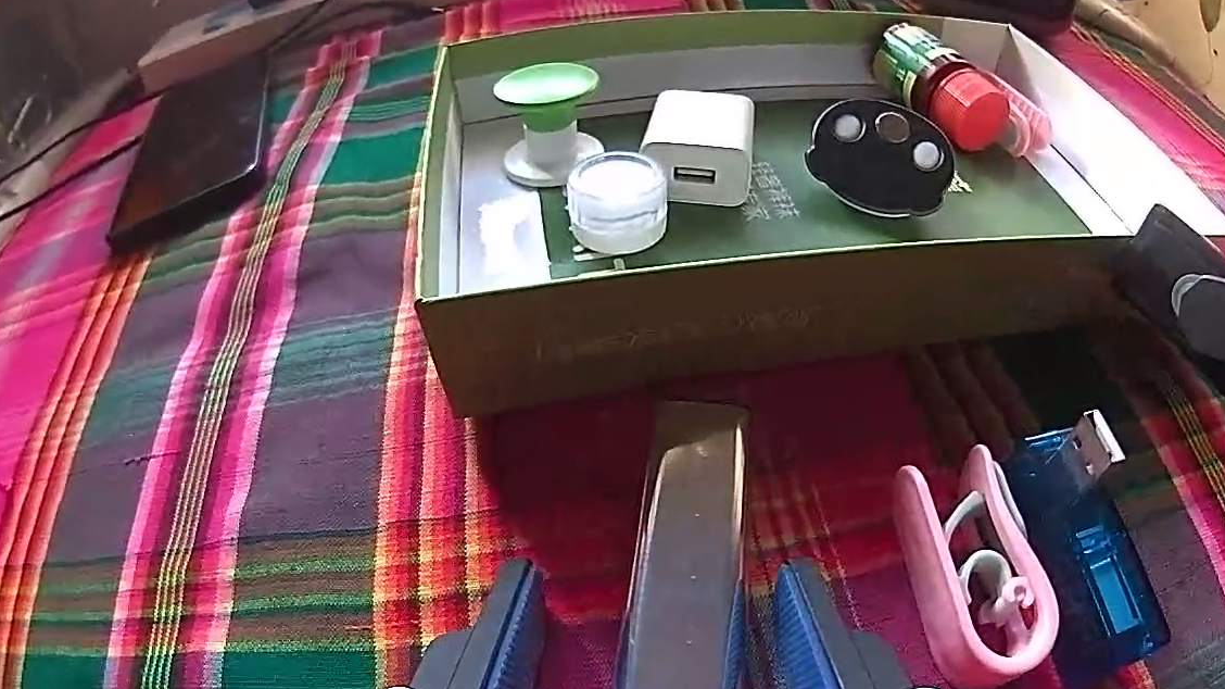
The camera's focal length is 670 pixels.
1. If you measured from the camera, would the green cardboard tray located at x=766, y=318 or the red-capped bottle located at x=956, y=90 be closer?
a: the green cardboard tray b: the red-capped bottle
a
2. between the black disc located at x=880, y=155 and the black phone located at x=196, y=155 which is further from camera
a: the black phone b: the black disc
a
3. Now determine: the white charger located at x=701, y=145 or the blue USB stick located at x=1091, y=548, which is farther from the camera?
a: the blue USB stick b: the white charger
b
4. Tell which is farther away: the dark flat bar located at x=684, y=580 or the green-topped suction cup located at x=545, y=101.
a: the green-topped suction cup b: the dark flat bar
a
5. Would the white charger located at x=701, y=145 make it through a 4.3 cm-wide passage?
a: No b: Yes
b
